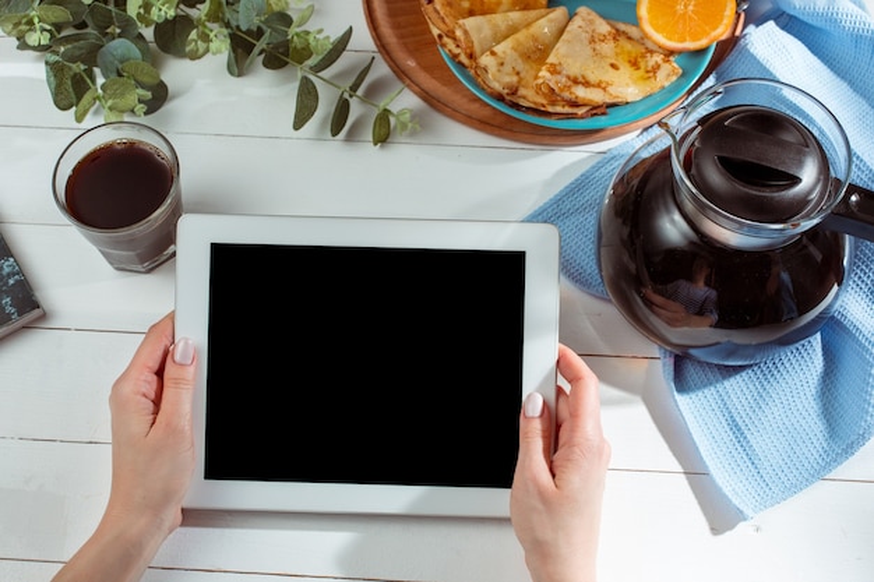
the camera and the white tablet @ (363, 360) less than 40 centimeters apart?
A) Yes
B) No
B) No
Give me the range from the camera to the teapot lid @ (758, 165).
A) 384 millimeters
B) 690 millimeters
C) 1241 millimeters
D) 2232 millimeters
B) 690 millimeters
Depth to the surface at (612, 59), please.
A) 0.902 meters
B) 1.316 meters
A) 0.902 meters
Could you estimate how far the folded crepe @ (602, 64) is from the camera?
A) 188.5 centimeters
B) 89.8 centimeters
B) 89.8 centimeters
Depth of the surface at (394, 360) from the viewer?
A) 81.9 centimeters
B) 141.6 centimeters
A) 81.9 centimeters
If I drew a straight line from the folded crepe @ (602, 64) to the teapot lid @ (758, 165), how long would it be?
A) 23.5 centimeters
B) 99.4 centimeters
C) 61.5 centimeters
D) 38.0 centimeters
A) 23.5 centimeters
